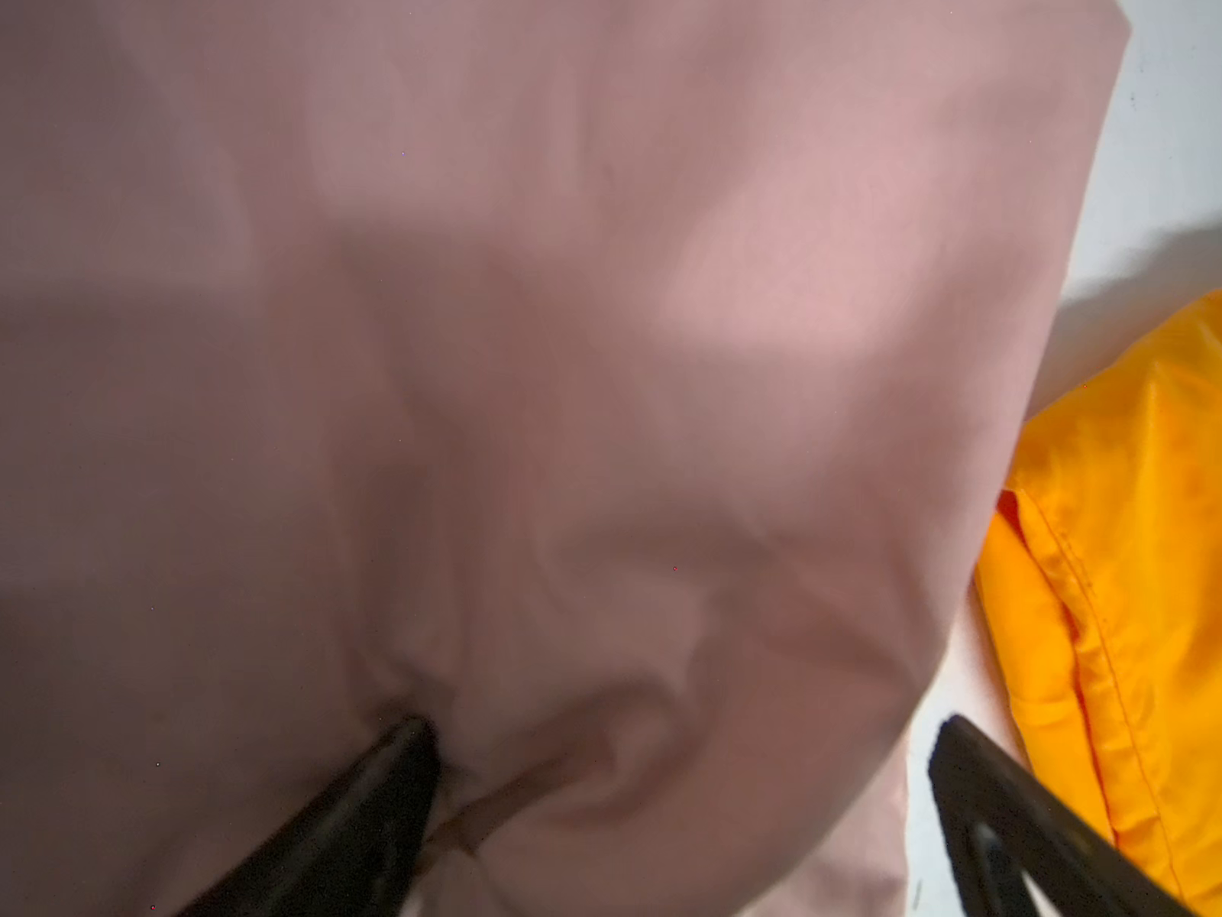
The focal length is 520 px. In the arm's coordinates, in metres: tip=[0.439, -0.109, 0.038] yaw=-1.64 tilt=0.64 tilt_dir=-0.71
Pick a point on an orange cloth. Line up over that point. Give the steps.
Orange cloth: at (1200, 558)
Spot straight below the gripper: (633, 694)
Offset right in the image ≈ 0.166 m
Offset up in the image ≈ 0.021 m
Image right, in the arm's axes = (cos(yaw), sin(yaw)) = (cos(-1.64), sin(-1.64)) = (-0.069, -0.998)
Image up, in the arm's axes = (-sin(yaw), cos(yaw)) = (0.998, -0.069)
Move = offset right × image right + offset up × image up = 0.166 × (-0.069, -0.998) + 0.021 × (0.998, -0.069) = (0.010, -0.167) m
Target = tip + move = (0.439, -0.109) + (0.010, -0.167) = (0.449, -0.276) m
Length of the move = √(0.010² + (-0.167)²) = 0.167 m
Lined up before the move (within 0.02 m)? 0.167 ≥ 0.02, so no
